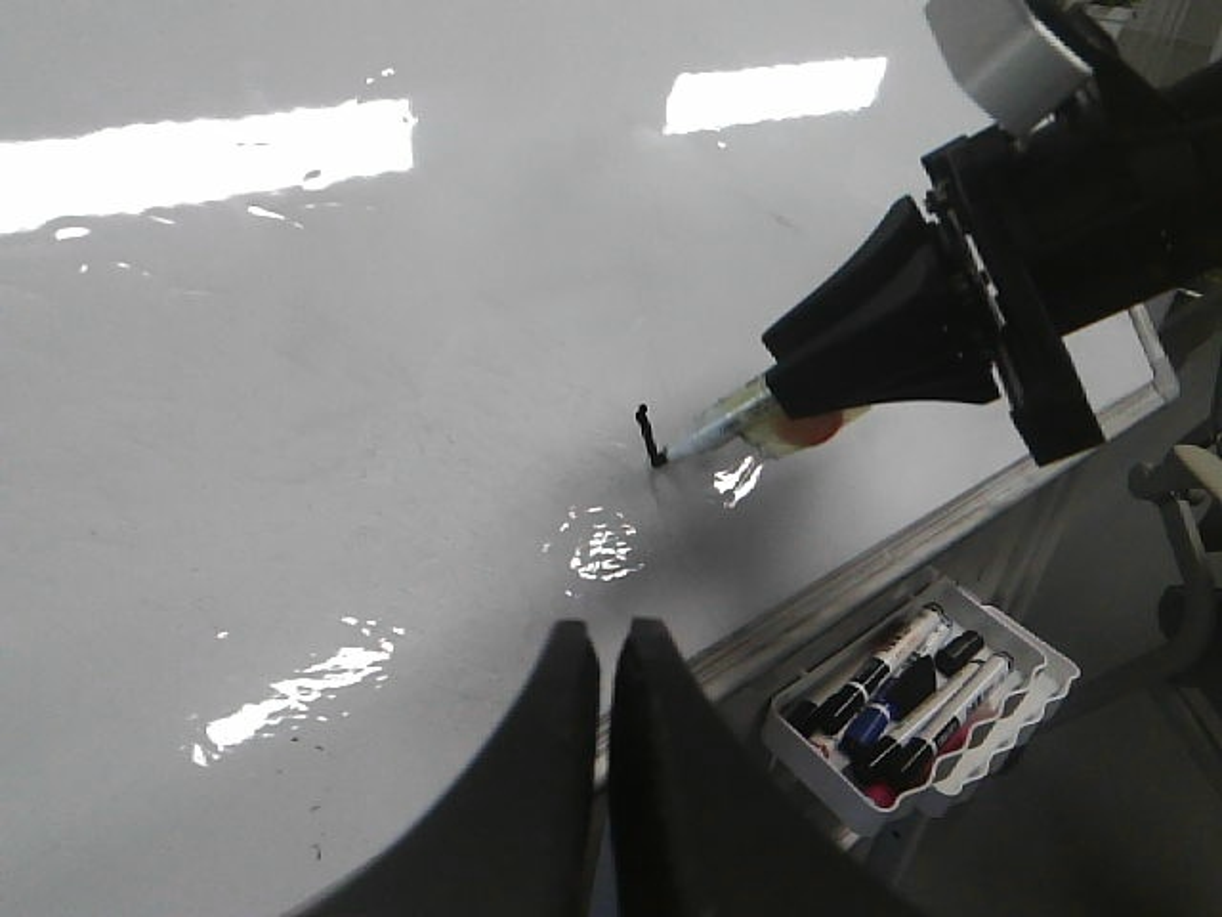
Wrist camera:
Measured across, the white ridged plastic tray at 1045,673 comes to 11.8 cm.
